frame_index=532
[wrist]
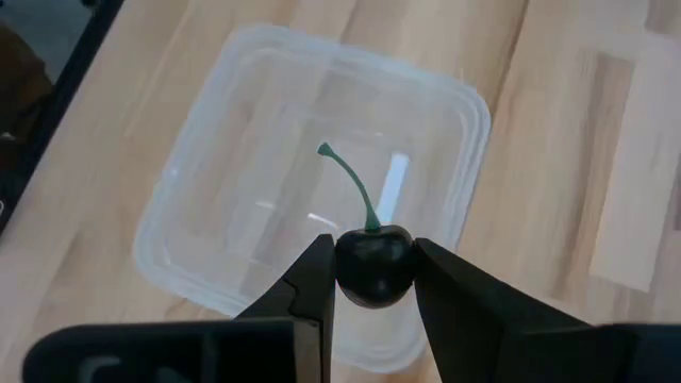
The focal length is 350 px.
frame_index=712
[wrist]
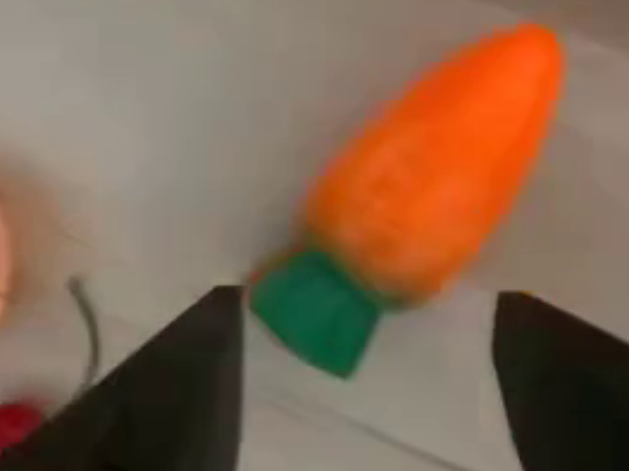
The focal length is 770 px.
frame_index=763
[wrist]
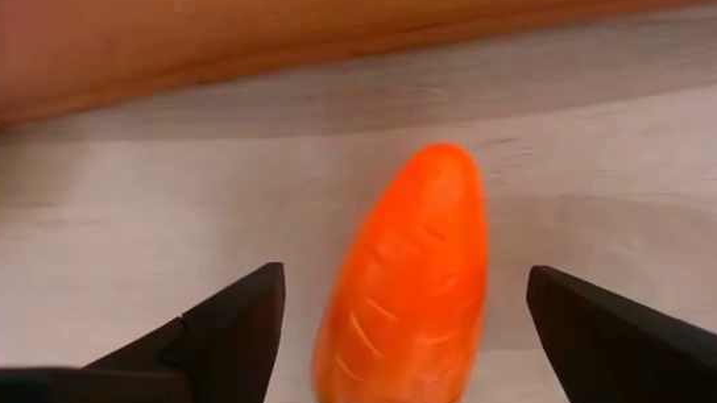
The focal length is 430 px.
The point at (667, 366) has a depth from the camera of 6.5 centimeters.
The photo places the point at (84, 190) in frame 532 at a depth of 27.2 centimeters.
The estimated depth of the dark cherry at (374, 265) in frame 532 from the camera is 10.3 centimeters.
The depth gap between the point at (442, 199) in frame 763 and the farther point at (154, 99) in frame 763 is 2.3 centimeters.
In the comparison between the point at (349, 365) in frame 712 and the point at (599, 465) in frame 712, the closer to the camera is the point at (599, 465) in frame 712.
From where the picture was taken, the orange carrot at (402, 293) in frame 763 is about 9.7 centimeters away.
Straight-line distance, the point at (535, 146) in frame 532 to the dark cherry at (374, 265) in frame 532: 22.3 centimeters.
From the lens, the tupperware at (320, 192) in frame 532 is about 26.2 centimeters away.
